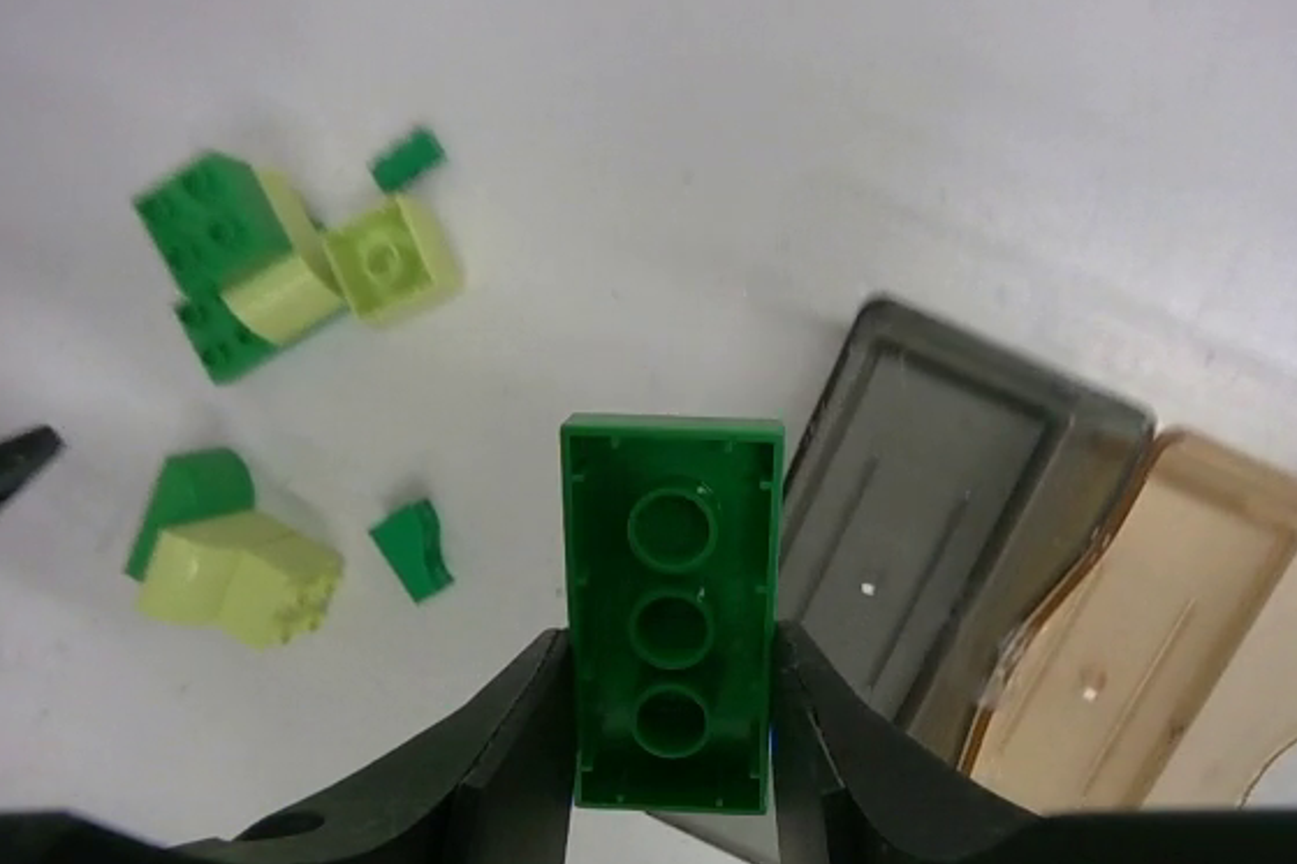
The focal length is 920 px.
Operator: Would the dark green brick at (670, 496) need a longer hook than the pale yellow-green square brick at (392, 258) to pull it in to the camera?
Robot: No
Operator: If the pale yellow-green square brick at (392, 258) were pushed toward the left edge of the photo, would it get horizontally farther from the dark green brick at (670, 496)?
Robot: Yes
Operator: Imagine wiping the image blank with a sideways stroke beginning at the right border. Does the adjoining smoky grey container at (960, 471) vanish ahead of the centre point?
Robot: Yes
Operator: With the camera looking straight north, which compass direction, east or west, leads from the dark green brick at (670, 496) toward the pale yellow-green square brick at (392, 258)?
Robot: West
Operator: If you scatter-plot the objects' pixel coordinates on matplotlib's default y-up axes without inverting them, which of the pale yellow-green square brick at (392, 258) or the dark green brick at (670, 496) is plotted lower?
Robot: The pale yellow-green square brick
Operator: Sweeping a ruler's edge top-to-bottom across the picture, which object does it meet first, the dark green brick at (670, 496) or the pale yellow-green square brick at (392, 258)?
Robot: The pale yellow-green square brick
